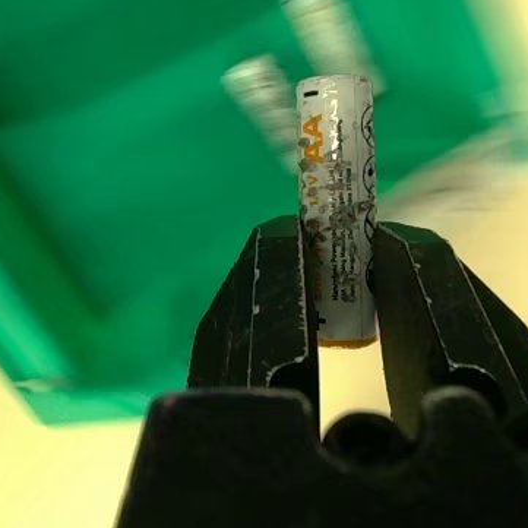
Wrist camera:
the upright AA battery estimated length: 48 millimeters
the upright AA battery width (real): 13 millimeters
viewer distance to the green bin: 197 millimeters
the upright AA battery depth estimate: 100 millimeters
